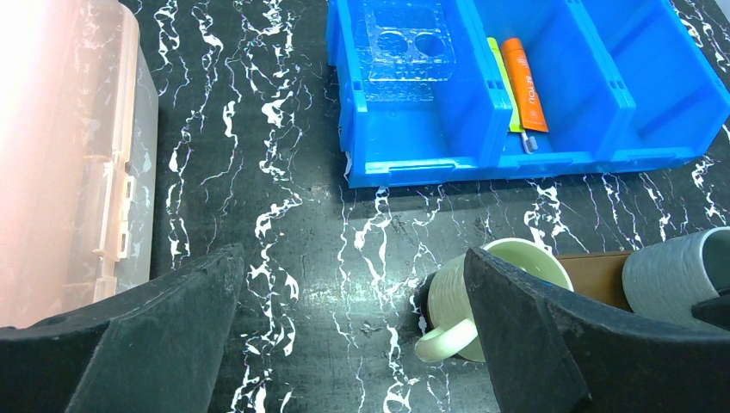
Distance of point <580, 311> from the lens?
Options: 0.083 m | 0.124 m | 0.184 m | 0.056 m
0.083 m
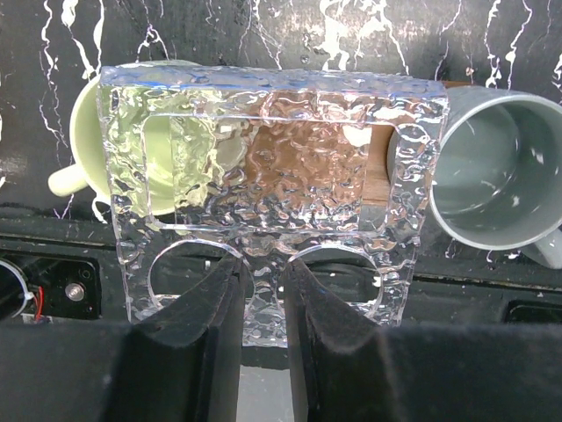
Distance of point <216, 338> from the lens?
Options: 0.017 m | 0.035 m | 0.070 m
0.070 m
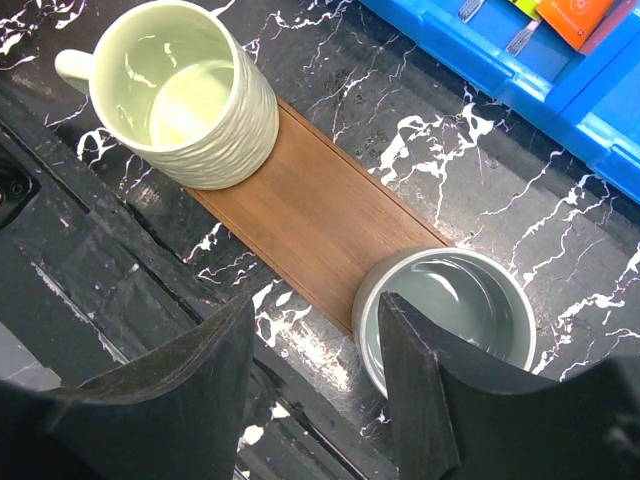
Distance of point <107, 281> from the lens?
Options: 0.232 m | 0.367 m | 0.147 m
0.367 m
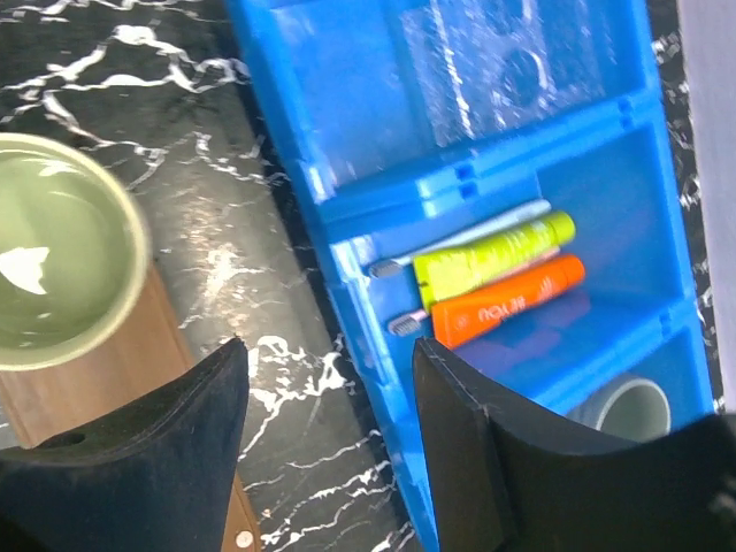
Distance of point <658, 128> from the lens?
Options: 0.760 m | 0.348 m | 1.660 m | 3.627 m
0.348 m
